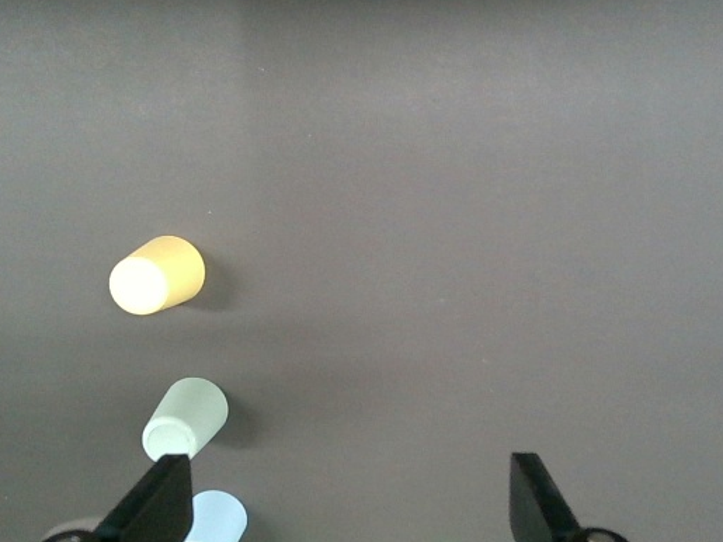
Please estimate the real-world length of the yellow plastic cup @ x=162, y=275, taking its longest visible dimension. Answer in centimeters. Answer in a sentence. At its longest, the yellow plastic cup @ x=162, y=275 measures roughly 10.1 cm.
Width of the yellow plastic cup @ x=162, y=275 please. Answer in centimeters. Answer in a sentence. The yellow plastic cup @ x=162, y=275 has a width of 6.5 cm.
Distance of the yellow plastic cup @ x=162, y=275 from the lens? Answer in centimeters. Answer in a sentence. In camera coordinates, the yellow plastic cup @ x=162, y=275 has a depth of 51.8 cm.
